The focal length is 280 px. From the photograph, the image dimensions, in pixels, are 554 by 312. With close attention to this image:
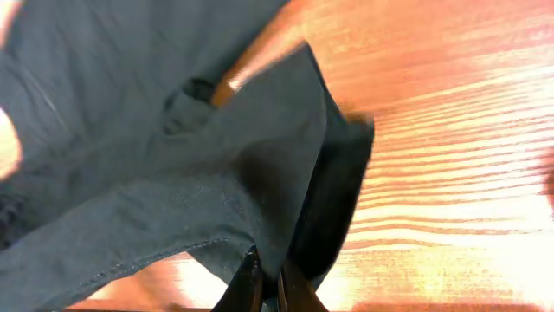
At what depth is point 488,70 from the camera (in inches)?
8.32

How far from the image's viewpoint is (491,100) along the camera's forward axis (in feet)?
0.700

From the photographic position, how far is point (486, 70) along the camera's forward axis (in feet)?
0.695

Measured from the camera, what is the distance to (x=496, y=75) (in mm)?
210

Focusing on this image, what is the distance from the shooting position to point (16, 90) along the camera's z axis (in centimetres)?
53.4

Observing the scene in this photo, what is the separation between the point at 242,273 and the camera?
0.231 ft

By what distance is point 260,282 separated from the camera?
0.068 metres

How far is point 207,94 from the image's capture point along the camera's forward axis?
0.421 meters
